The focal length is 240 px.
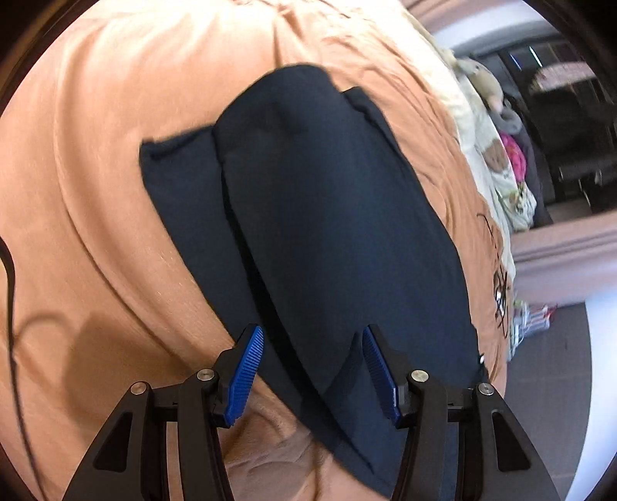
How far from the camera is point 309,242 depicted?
11.4cm

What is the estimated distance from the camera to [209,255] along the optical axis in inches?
4.26

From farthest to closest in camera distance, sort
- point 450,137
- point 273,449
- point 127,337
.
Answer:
point 450,137 > point 273,449 > point 127,337

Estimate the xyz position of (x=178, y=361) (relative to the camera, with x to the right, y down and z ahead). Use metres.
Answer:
(-0.060, 0.043, 0.091)

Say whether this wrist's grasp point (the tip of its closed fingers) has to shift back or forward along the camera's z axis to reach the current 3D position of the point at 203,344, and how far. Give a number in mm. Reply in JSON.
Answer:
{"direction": "back", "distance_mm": 33}

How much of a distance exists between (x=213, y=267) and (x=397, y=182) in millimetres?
187

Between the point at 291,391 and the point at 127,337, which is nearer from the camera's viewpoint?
the point at 127,337

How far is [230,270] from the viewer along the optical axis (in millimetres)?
113

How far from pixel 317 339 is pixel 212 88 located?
0.18m

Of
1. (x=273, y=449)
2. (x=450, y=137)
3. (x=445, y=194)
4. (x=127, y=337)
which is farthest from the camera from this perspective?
(x=450, y=137)

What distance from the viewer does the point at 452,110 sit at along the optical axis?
47.9 centimetres

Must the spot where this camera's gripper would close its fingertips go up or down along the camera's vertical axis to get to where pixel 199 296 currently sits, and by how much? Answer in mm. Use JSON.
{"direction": "up", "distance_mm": 21}

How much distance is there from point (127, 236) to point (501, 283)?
0.76 meters

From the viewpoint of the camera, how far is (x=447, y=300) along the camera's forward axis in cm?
23.6

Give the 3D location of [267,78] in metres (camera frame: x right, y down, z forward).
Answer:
(-0.023, -0.105, 0.099)

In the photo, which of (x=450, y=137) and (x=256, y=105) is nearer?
(x=256, y=105)

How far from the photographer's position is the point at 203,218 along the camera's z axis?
108 millimetres

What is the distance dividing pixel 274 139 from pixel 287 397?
0.14 meters

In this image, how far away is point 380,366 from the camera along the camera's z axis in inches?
3.27

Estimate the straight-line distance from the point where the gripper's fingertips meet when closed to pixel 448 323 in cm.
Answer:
18.5

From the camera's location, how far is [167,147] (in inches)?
3.87

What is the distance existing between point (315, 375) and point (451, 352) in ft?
0.61

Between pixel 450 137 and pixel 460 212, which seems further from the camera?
pixel 450 137

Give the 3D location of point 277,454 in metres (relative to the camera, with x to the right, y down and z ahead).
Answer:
(-0.017, 0.105, 0.102)

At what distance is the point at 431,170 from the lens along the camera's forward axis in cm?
29.2

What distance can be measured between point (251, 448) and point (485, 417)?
4.32 inches

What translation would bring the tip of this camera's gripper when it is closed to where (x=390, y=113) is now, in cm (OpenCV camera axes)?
(10.9, -24.1, 12.5)
